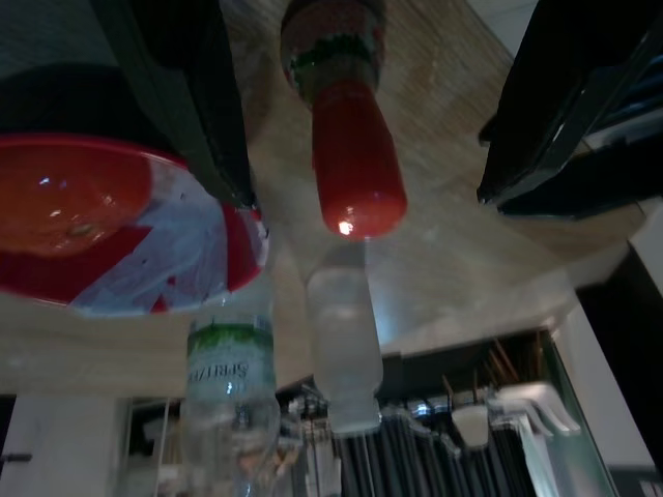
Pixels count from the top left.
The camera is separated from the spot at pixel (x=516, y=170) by 89 millimeters.
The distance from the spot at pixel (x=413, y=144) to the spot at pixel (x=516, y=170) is 160 millimeters.
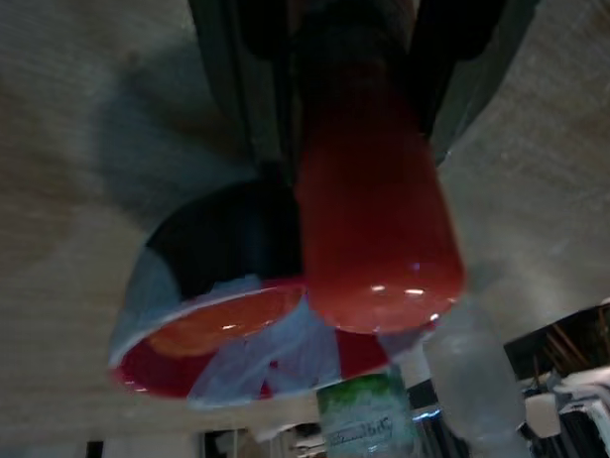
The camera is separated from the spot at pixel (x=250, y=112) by 69 millimeters.
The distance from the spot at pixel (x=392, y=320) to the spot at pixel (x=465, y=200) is 168 millimeters.
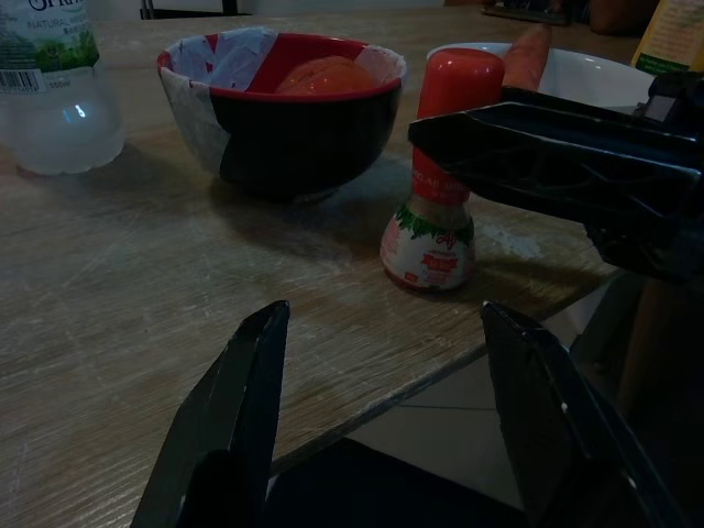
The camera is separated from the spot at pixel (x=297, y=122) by 189 millimeters.
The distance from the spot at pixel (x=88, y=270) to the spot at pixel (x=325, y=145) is 116 millimeters.
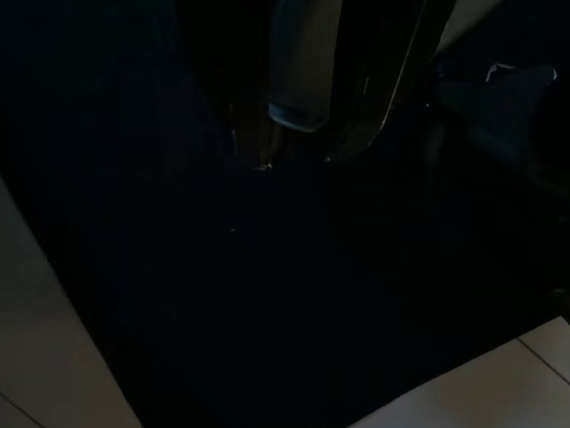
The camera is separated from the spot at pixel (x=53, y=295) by 698 millimeters.
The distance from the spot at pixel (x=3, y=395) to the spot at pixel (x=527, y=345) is 870 millimeters.
